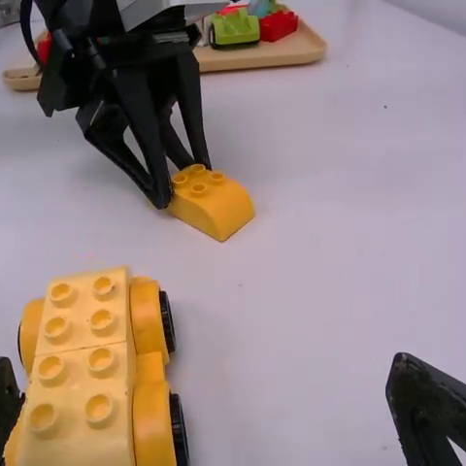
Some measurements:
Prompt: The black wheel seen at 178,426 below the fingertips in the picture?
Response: yes

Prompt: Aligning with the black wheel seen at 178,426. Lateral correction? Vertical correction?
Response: left by 8 mm; down by 33 mm

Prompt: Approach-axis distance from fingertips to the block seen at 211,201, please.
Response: 139 mm

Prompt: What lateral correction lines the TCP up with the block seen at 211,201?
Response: right by 5 mm

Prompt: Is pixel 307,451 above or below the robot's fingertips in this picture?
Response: below

